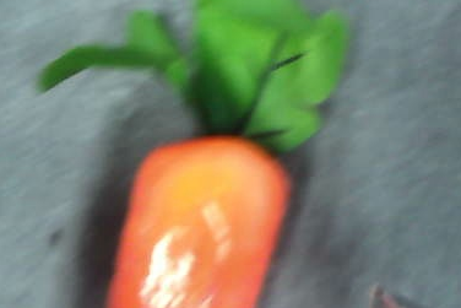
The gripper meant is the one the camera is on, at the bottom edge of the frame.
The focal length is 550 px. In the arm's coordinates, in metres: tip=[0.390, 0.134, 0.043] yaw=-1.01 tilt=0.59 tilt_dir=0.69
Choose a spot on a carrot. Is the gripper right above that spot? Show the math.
Carrot: at (210, 195)
Going straight down, the gripper lands at: (182, 301)
Offset right in the image ≈ 0.007 m
Offset up in the image ≈ 0.024 m
Image right, in the arm's axes = (cos(yaw), sin(yaw)) = (cos(-1.01), sin(-1.01)) = (0.532, -0.847)
Image up, in the arm's axes = (-sin(yaw), cos(yaw)) = (0.847, 0.532)
Move = offset right · image right + offset up · image up = 0.007 · (0.532, -0.847) + 0.024 · (0.847, 0.532) = (0.024, 0.007) m
New position = tip + move = (0.390, 0.134) + (0.024, 0.007) = (0.414, 0.141) m
Distance to move = √(0.024² + 0.007²) = 0.025 m
Lined up (within 0.02 m)? 0.025 ≥ 0.02, so no
